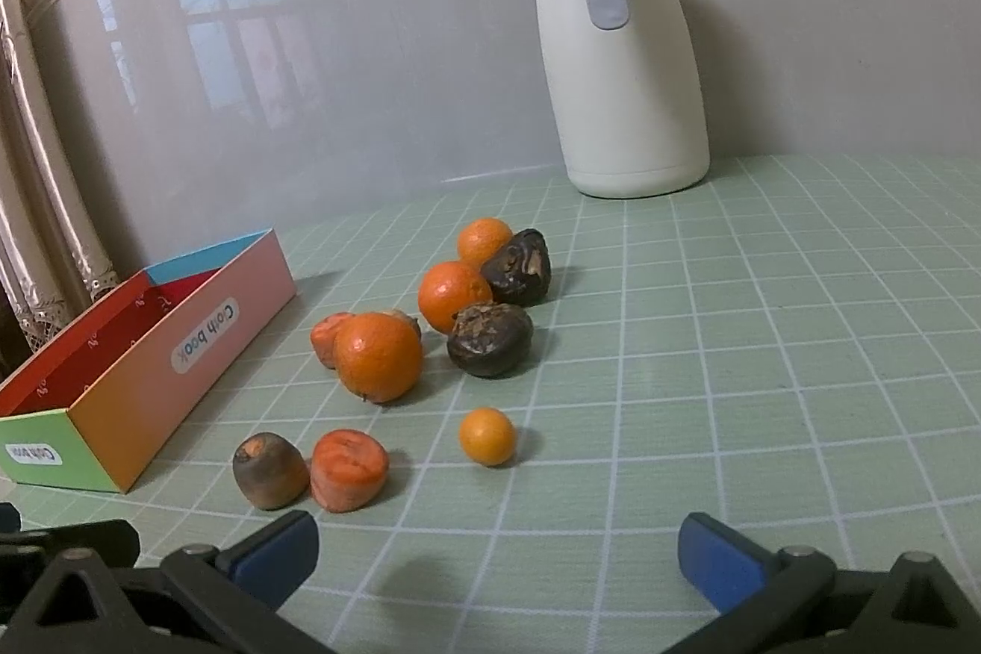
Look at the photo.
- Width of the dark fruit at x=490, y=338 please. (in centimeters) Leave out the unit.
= 3.8
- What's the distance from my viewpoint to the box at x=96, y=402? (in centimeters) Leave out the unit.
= 23.4
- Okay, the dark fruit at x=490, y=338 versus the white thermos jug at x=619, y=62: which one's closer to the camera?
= dark fruit
